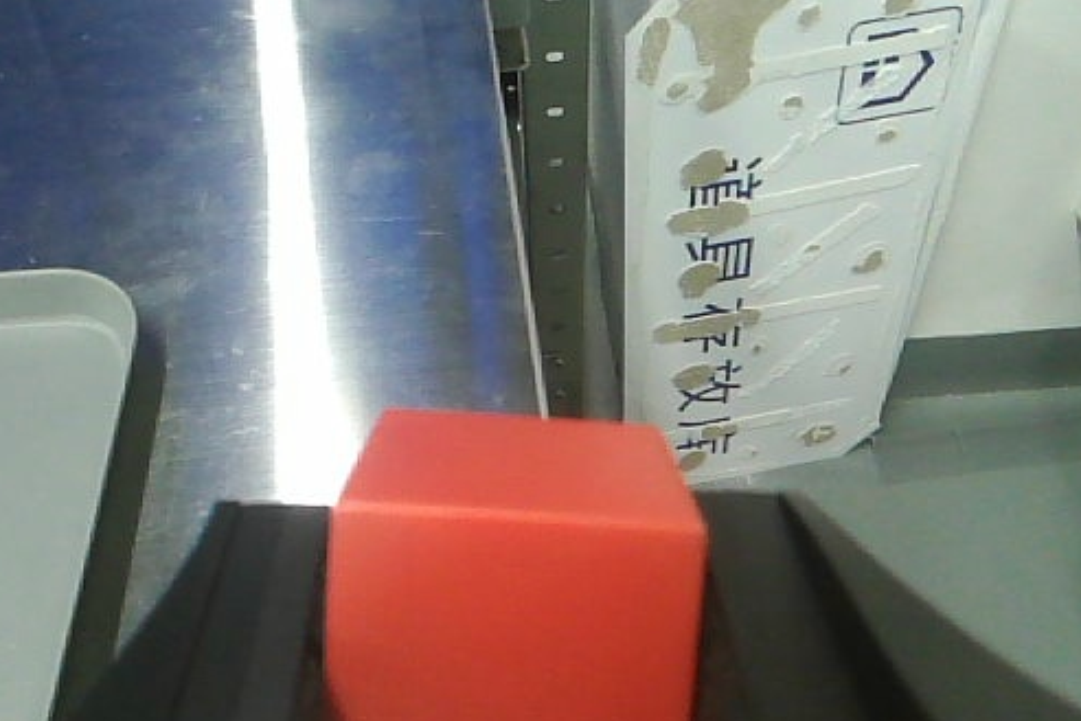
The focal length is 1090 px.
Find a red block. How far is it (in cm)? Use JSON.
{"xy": [514, 577], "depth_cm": 9.5}
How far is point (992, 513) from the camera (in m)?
1.23
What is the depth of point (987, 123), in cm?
98.7
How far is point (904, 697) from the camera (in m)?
0.08
